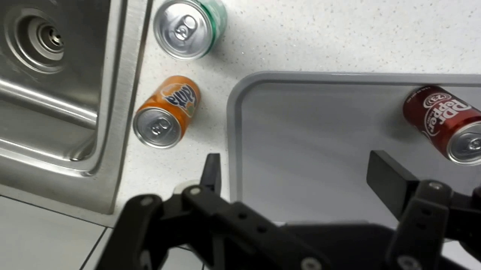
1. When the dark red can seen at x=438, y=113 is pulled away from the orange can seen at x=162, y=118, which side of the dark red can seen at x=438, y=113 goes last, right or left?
Left.
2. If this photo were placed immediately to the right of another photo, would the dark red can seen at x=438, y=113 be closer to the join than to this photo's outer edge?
No.
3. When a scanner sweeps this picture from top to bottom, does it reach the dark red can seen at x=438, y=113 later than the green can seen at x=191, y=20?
Yes.
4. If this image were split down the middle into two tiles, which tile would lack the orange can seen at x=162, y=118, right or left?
Right.
